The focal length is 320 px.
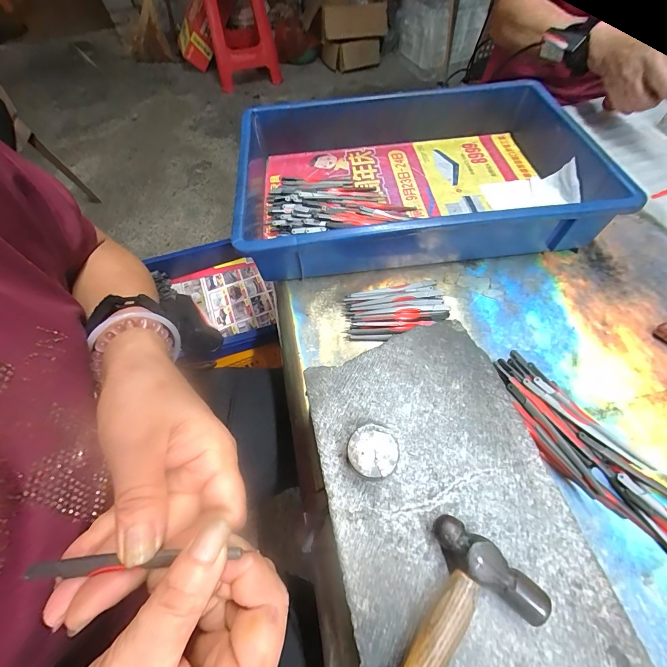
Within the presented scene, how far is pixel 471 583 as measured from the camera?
177 millimetres

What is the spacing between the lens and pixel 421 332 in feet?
0.913

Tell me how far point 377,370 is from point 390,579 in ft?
0.452

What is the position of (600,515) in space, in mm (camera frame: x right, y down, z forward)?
(208, 142, 248)

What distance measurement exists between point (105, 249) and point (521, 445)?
398 millimetres

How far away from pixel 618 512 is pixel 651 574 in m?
0.040

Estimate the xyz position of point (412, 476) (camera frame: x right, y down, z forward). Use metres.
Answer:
(0.055, 0.099, 0.222)

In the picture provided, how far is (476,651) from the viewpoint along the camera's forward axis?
0.175 m

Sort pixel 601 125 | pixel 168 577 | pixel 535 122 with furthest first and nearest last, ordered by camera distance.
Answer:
pixel 601 125
pixel 535 122
pixel 168 577

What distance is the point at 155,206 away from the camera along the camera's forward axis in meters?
1.398

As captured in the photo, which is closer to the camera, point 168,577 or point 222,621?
point 168,577

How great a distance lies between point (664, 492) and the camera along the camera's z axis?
0.815 feet

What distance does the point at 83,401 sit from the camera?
20.9 centimetres

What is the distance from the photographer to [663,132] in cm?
52.1

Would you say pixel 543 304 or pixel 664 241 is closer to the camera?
pixel 543 304

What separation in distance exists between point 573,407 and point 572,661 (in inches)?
6.87

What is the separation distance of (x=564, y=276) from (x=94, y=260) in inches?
19.49

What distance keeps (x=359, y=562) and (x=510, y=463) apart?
0.120 m

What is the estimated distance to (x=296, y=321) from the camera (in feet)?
1.199

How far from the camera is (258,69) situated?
6.422 ft

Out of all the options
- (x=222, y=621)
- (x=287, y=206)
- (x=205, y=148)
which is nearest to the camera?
(x=222, y=621)

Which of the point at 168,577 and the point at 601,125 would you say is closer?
the point at 168,577

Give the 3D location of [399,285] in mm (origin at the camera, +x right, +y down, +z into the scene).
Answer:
(78, -58, 379)
